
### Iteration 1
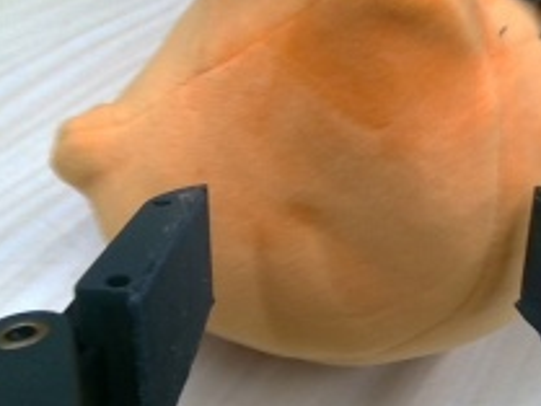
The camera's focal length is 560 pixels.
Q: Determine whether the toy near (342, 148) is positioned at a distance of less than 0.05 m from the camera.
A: No.
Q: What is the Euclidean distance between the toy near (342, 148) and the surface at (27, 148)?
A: Around 0.162 m.
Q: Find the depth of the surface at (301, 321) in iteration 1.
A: Around 0.126 m.

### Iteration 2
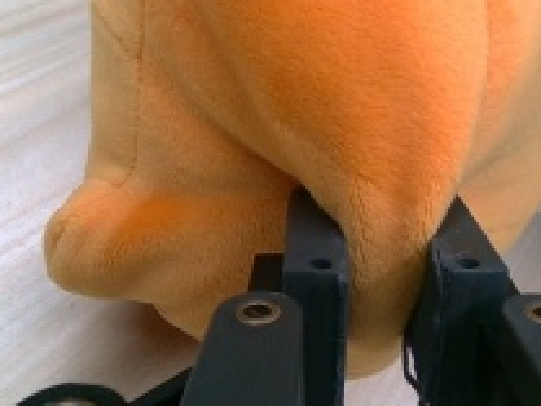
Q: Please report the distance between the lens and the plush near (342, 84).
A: Around 0.078 m.

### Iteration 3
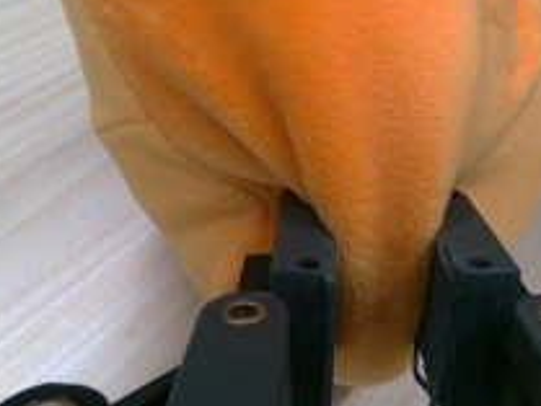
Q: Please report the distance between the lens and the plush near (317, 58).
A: Around 0.077 m.
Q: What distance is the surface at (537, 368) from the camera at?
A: Around 0.061 m.
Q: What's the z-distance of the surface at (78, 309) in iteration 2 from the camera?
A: Around 0.149 m.
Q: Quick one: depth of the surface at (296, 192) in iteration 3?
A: Around 0.091 m.

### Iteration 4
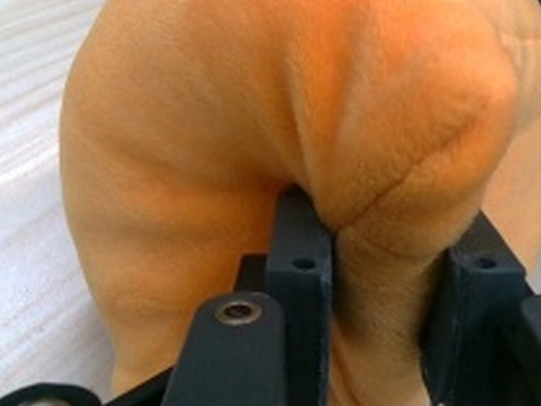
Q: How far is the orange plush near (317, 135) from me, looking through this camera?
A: Around 0.080 m.
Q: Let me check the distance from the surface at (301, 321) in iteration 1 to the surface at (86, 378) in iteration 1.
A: Around 0.065 m.
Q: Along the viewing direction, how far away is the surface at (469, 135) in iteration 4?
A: Around 0.068 m.
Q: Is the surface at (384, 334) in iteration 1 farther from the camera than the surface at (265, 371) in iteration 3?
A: Yes.
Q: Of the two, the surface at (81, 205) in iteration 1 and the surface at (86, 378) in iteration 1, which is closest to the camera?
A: The surface at (86, 378) in iteration 1.
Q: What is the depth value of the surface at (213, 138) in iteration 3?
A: Around 0.090 m.
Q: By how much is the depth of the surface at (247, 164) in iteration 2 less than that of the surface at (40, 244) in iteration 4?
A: 0.081 m.
